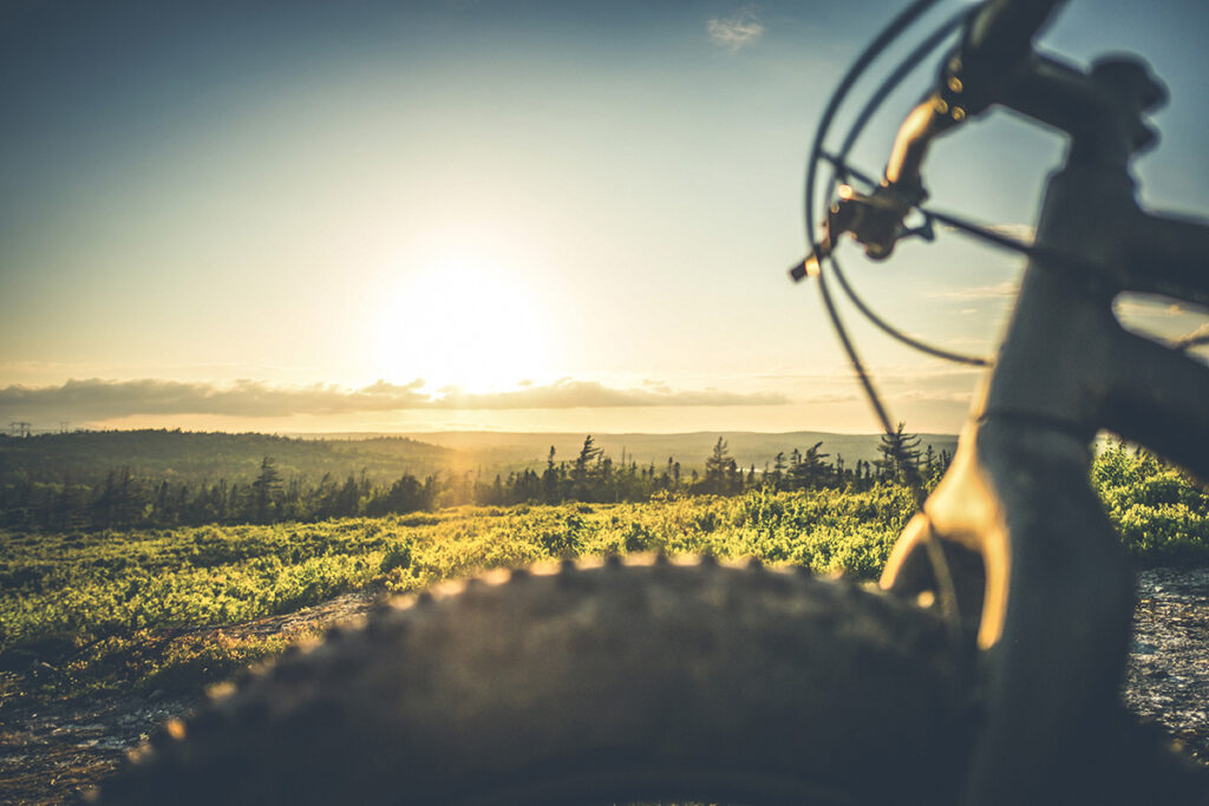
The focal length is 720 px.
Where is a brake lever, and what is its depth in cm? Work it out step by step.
Location: (867, 223)
Edge pixels: (790, 269), (926, 196)
Apparent size = √((926 - 790)² + (269 - 196)²) = 154 px
Physical size ≈ 10.0 cm
Distance from the camera = focal length × physical size / apparent size = 720 × 10.0 / 154 = 46.8 cm
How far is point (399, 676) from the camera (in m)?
0.45
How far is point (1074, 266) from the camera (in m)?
0.46
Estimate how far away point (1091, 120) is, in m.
0.46
